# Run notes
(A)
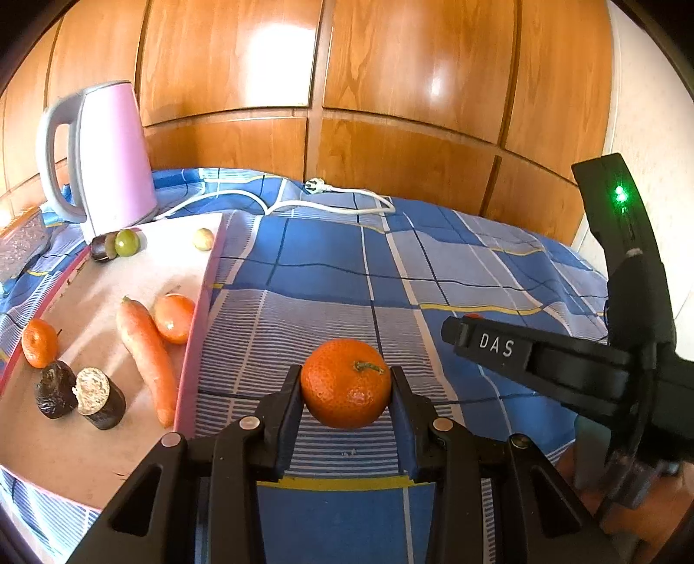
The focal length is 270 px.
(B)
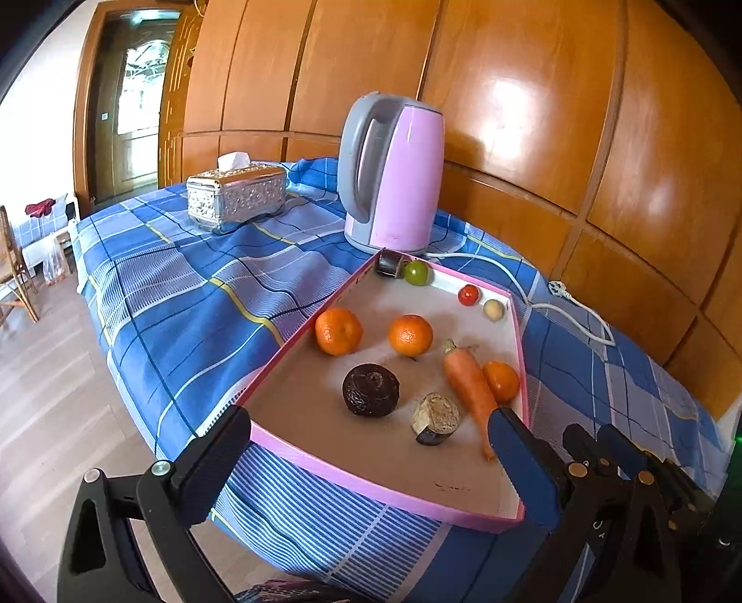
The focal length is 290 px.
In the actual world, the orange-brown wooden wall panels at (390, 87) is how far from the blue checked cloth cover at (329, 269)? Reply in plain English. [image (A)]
roughly 0.378 meters
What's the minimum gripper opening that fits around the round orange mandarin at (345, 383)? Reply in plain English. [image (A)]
The round orange mandarin at (345, 383): about 0.036 meters.
